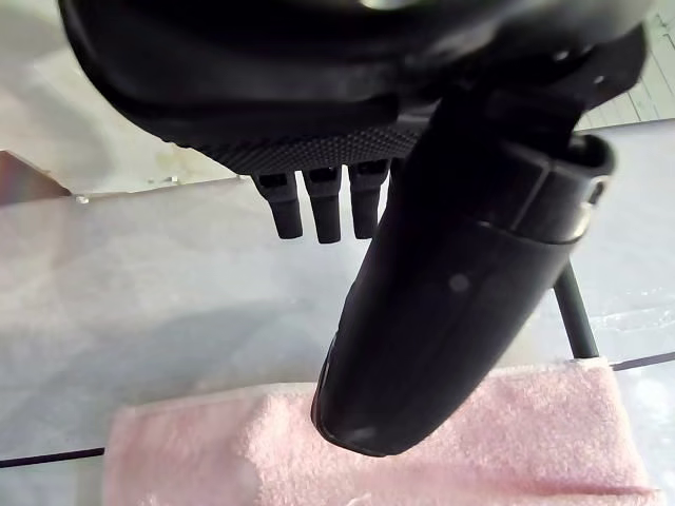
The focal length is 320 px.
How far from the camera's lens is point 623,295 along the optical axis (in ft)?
0.966

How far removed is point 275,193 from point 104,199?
0.254 m

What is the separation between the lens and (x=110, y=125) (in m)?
0.234

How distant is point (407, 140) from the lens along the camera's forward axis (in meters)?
0.074

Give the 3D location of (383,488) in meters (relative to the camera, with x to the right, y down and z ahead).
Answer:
(0.017, 0.129, 0.181)

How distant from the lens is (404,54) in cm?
4.5

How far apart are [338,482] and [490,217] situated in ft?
0.629

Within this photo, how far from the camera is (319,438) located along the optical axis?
193mm

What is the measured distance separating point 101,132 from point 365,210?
0.227m

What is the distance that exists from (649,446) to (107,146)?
1.674ft

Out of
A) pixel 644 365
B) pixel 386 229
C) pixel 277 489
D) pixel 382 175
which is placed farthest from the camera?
pixel 644 365

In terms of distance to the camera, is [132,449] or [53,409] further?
[53,409]

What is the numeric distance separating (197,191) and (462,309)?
0.993 feet

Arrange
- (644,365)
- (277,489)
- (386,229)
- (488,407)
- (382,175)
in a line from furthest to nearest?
(644,365) > (488,407) > (277,489) > (382,175) > (386,229)

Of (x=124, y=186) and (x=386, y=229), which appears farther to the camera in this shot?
(x=124, y=186)

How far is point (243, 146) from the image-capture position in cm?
7.3

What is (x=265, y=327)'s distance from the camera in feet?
0.870

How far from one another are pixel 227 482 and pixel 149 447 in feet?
0.181

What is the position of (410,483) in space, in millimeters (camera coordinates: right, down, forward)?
(34, 129, 185)

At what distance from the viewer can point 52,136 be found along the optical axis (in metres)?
0.235

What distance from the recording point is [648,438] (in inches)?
10.30

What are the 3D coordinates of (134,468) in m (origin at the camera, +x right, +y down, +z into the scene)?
(-0.133, 0.125, 0.190)

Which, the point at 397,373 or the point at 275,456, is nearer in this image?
the point at 397,373
